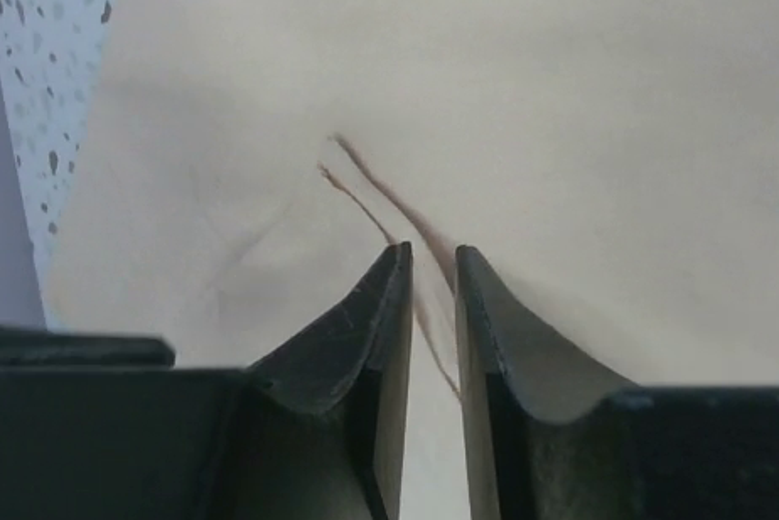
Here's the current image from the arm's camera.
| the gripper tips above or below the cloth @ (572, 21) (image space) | below |
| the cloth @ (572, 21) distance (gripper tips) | 13.3cm |
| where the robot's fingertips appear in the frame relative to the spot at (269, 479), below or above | above |
